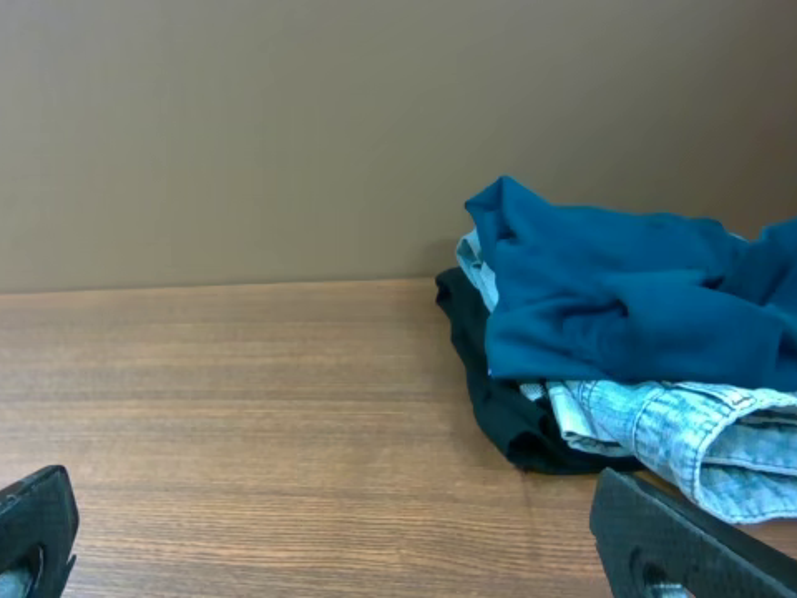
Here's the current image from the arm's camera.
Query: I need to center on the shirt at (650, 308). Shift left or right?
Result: right
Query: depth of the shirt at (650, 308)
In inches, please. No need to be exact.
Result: 12
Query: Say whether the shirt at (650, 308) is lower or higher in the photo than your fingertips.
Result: higher
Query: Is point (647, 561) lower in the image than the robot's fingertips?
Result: yes
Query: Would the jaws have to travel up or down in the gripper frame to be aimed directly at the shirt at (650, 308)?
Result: down
